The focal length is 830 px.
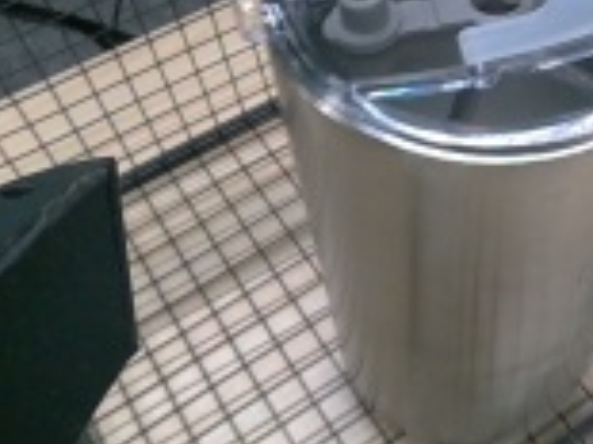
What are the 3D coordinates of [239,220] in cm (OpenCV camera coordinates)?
(-2.2, -0.1, 35.7)

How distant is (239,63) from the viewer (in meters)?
0.407

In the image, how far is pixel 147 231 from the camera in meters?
0.359

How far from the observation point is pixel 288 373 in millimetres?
315

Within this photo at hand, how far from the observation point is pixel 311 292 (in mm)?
333

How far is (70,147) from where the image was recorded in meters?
0.406

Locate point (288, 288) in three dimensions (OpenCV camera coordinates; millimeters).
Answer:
(-1, 26, 335)

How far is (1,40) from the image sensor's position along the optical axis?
4.184 feet

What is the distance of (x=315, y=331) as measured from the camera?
1.061 ft

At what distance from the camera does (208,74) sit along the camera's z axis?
1.333 feet

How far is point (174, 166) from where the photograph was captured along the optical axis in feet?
1.229

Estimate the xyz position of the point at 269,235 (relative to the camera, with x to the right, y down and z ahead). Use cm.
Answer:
(-0.9, 0.5, 35.1)
